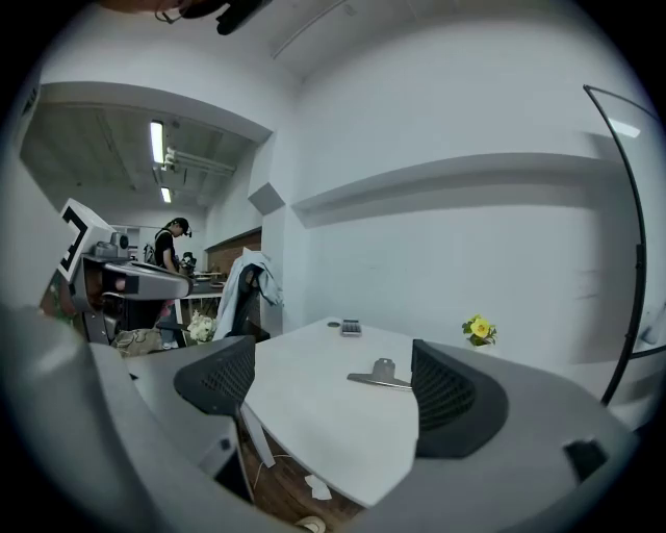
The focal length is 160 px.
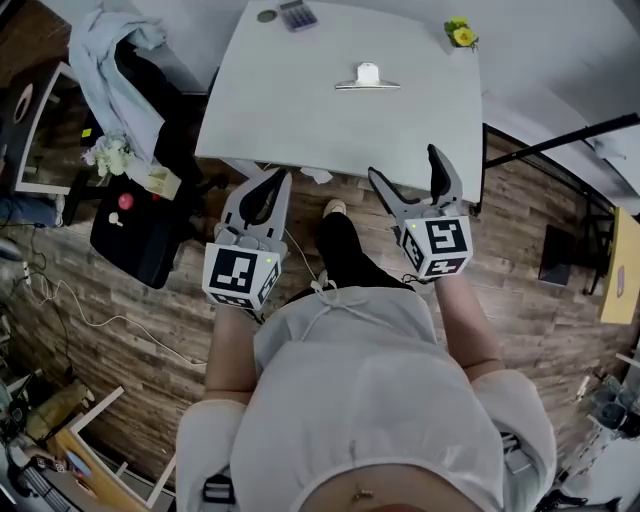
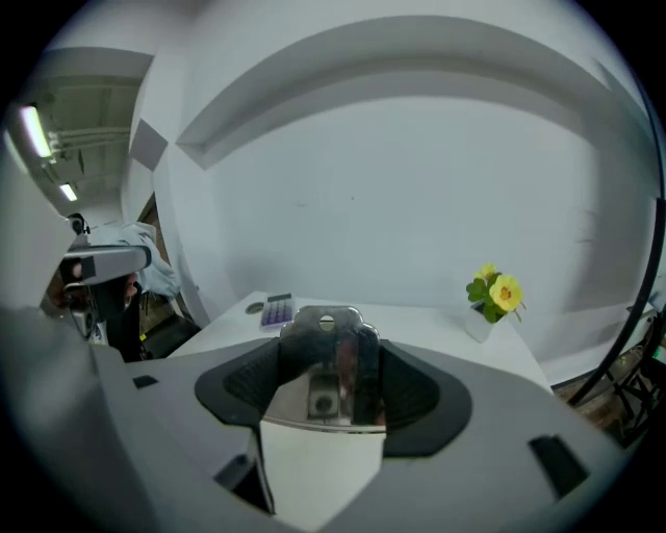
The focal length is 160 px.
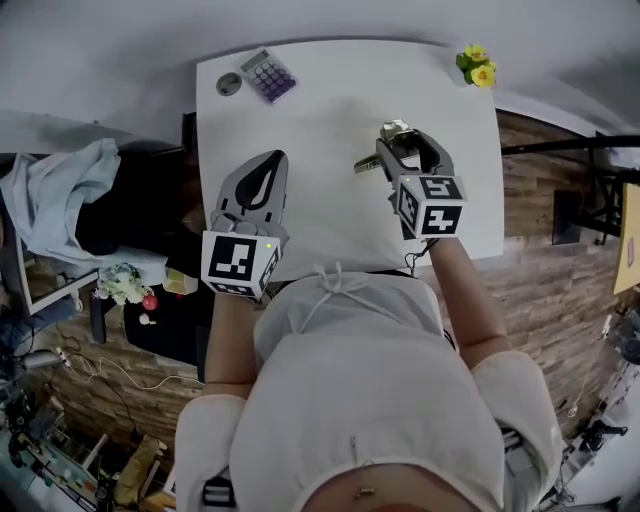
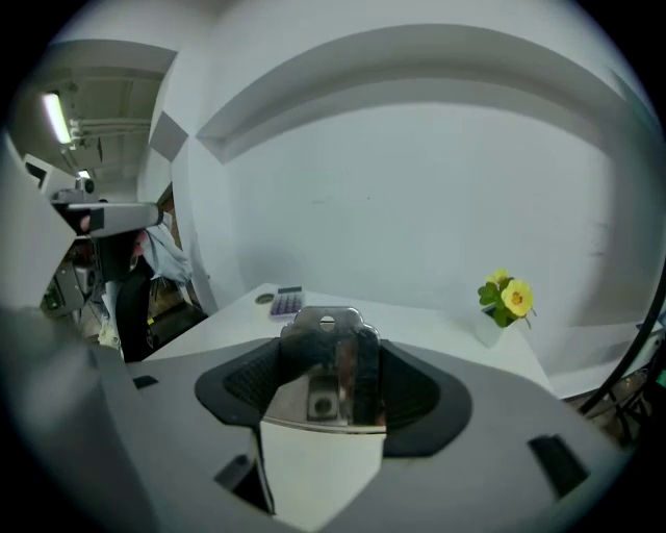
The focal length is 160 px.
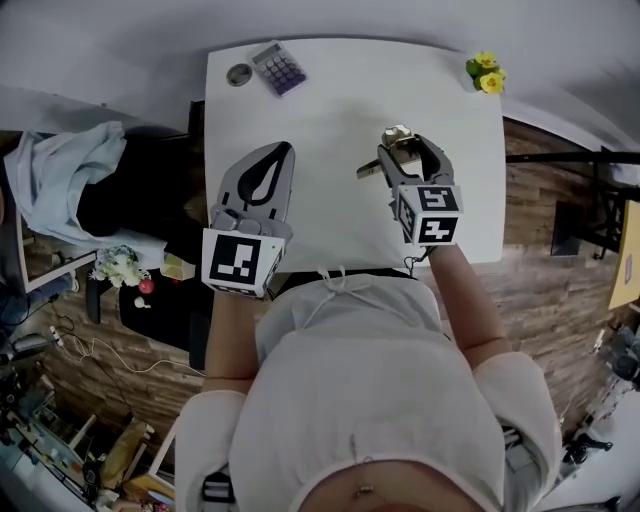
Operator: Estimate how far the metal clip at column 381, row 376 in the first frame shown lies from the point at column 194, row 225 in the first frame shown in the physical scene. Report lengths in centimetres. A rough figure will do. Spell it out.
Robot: Five hundred ninety-nine centimetres.
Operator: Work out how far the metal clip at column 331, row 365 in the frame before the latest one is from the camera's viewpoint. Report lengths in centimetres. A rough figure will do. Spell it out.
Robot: Ten centimetres.
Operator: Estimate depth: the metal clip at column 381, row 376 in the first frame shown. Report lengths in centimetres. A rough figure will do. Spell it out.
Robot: Thirty-four centimetres.
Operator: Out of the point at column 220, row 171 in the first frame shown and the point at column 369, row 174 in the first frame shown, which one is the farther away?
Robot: The point at column 220, row 171 in the first frame shown.
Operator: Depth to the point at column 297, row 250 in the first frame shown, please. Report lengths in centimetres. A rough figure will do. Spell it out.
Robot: One hundred sixteen centimetres.
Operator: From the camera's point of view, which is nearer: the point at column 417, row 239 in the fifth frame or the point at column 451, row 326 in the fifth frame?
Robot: The point at column 451, row 326 in the fifth frame.
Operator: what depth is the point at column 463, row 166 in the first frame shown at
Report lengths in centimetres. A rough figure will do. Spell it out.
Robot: Forty-eight centimetres.
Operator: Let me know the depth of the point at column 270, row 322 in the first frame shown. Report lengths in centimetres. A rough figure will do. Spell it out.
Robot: One hundred nineteen centimetres.
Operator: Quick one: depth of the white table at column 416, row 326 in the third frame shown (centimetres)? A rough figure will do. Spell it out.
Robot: Thirty-three centimetres.
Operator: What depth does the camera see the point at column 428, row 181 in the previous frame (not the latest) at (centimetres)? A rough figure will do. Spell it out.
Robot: Thirty-six centimetres.
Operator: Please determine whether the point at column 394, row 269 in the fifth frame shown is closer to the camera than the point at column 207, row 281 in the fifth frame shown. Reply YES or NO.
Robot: YES.
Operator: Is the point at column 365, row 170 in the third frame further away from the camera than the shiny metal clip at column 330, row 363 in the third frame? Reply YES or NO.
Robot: YES.
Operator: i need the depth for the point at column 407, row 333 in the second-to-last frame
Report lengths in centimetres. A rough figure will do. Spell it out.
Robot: Thirty centimetres.
